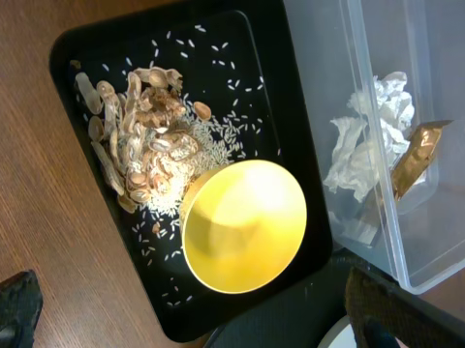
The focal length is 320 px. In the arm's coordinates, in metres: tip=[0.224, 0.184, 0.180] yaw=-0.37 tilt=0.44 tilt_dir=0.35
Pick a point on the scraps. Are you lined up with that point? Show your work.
Scraps: at (146, 145)
Going straight down, the gripper lands at: (123, 179)
Error right in the image ≈ 0.020 m
Error up in the image ≈ 0.028 m
Image right, in the arm's axes = (cos(yaw), sin(yaw)) = (cos(-0.37), sin(-0.37)) = (0.932, -0.362)
Image up, in the arm's axes = (-sin(yaw), cos(yaw)) = (0.362, 0.932)
Move = error right × image right + error up × image up = 0.020 × (0.932, -0.362) + 0.028 × (0.362, 0.932) = (0.029, 0.019) m
Target = tip + move = (0.224, 0.184) + (0.029, 0.019) = (0.253, 0.203) m
Distance to move = √(0.029² + 0.019²) = 0.035 m
Lined up (within 0.02 m)? 0.035 ≥ 0.02, so no
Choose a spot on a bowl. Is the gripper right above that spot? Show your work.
Bowl: at (243, 227)
Going straight down, the gripper lands at: (123, 179)
Error right in the image ≈ 0.115 m
Error up in the image ≈ -0.055 m
Image right, in the arm's axes = (cos(yaw), sin(yaw)) = (cos(-0.37), sin(-0.37)) = (0.932, -0.362)
Image up, in the arm's axes = (-sin(yaw), cos(yaw)) = (0.362, 0.932)
Move = error right × image right + error up × image up = 0.115 × (0.932, -0.362) + (-0.055) × (0.362, 0.932) = (0.087, -0.093) m
Target = tip + move = (0.224, 0.184) + (0.087, -0.093) = (0.311, 0.091) m
Distance to move = √(0.087² + (-0.093)²) = 0.127 m
Lined up (within 0.02 m)? 0.127 ≥ 0.02, so no
